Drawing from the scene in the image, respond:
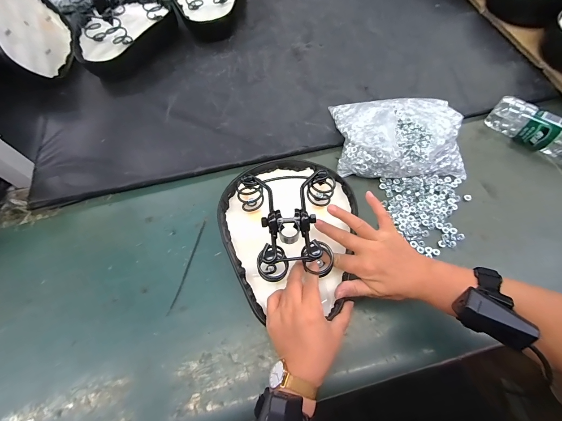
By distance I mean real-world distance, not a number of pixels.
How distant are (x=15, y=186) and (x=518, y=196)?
3.231 ft

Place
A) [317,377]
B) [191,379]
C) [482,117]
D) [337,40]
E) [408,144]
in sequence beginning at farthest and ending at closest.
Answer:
1. [337,40]
2. [482,117]
3. [408,144]
4. [191,379]
5. [317,377]

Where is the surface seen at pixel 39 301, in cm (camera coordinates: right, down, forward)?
(-41.0, 15.4, 46.4)

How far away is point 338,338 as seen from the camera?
33.6 centimetres

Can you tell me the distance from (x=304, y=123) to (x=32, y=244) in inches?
22.84

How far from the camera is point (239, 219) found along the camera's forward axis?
448 mm

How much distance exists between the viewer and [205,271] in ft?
1.550

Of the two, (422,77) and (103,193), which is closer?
(103,193)

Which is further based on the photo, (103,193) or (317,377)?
(103,193)

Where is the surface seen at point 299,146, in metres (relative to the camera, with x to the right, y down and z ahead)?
(0.039, -0.134, 0.568)

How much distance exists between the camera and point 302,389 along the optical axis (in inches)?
12.18

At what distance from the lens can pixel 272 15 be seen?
31.13 inches

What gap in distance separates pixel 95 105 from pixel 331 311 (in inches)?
26.87

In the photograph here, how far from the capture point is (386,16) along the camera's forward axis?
75.9 centimetres

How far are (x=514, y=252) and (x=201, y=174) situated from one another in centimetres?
59.0

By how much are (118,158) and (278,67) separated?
16.76 inches

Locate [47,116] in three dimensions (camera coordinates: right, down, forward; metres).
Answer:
(-0.532, -0.215, 0.628)

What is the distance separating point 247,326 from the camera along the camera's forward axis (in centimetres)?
42.4

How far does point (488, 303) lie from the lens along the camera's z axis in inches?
10.98

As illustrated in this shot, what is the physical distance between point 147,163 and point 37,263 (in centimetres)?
25.9

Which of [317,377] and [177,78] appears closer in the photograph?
[317,377]

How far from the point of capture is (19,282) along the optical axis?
47.8 centimetres

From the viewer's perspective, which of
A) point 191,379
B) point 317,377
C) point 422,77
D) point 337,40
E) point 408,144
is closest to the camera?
point 317,377
